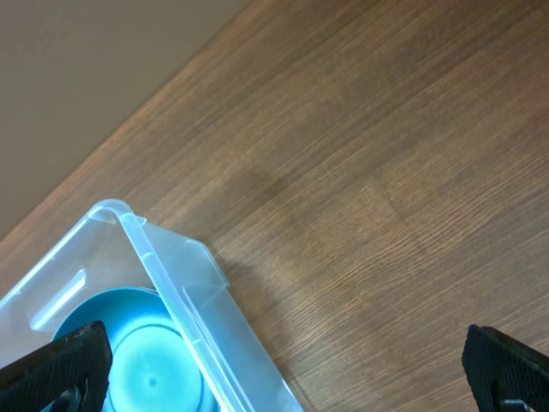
Q1. What distance separates pixel <540, 212> from the camera? A rough figure will do.
A1. 12 inches.

Q2. How far into the scene is pixel <39, 316>, counting from the camera? A rough figure will do.
A2. 15 inches.

Q3. Tell me the distance from the viewpoint to pixel <15, 343>. A rough figure will do.
A3. 16 inches.

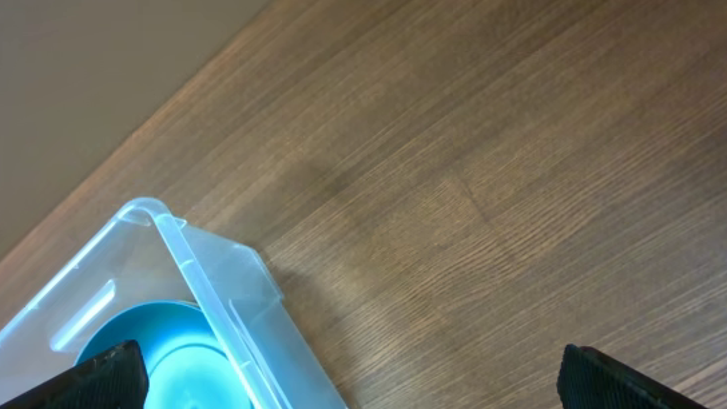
Q4. What distance separates pixel <515, 115> from the camera? A rough figure will do.
A4. 15 inches.

Q5. How far into the scene is pixel <362, 108>, counting from the camera? A rough figure will do.
A5. 17 inches.

Q6. Tell me the distance from the viewpoint to pixel <300, 175>. A rough figure will do.
A6. 17 inches.

